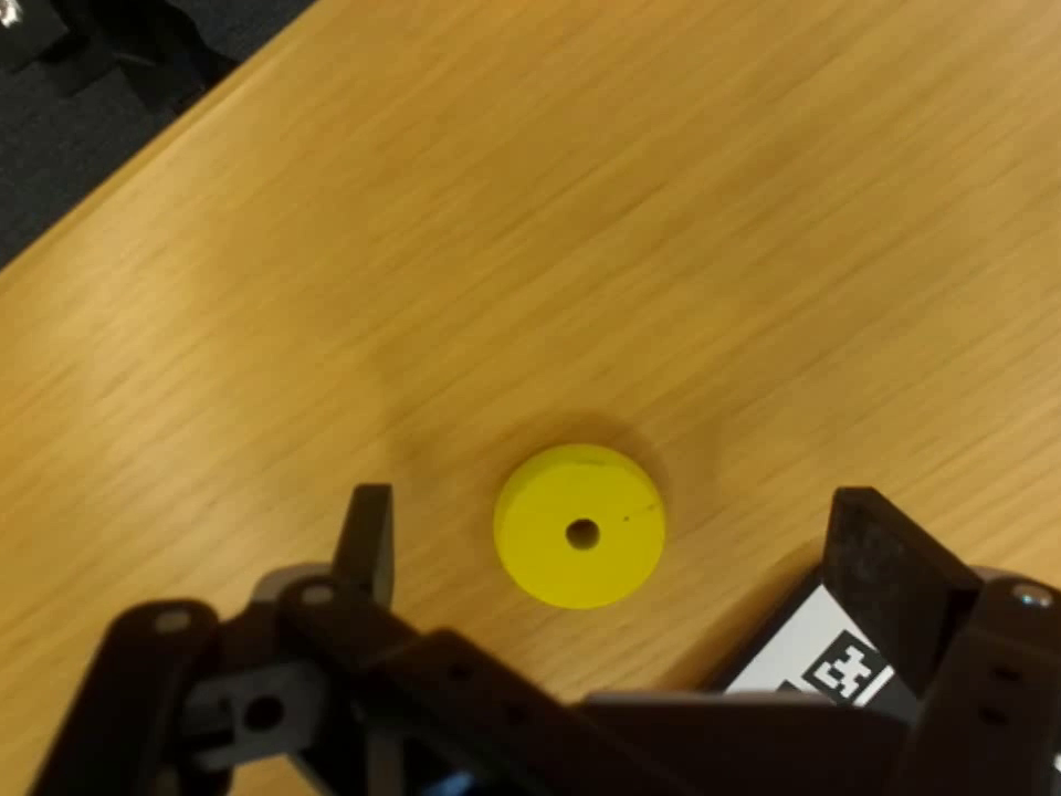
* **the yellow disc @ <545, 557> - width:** 1.4 inches.
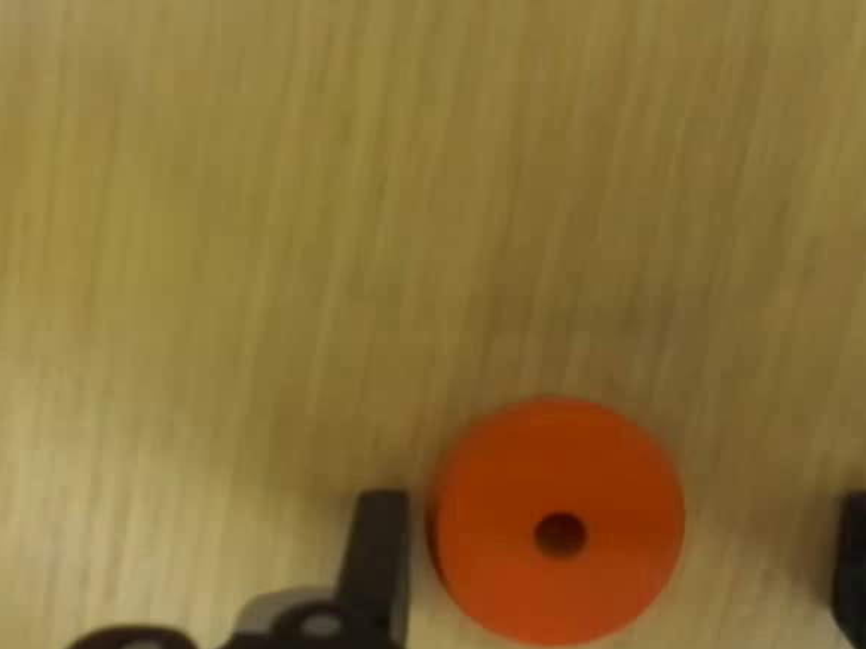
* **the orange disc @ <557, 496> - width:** 1.4 inches.
